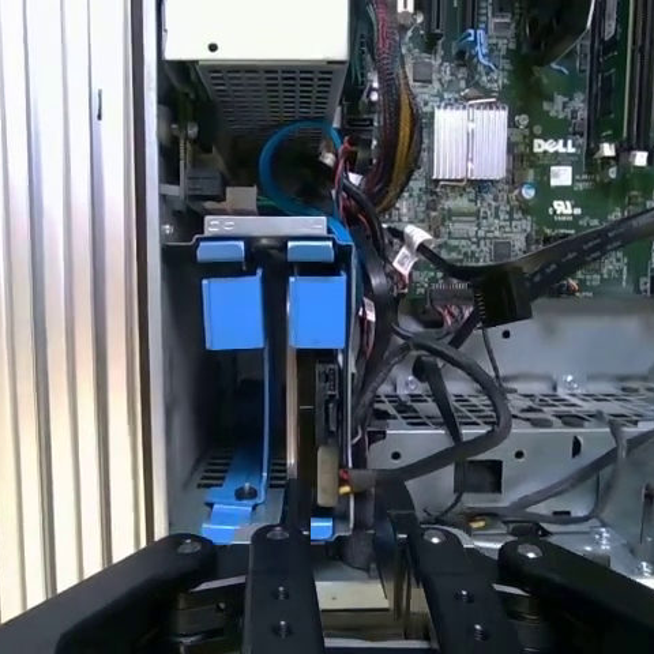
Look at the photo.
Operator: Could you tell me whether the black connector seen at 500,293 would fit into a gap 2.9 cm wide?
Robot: Yes
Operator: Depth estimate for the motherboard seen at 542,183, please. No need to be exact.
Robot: Estimated at 33 cm.
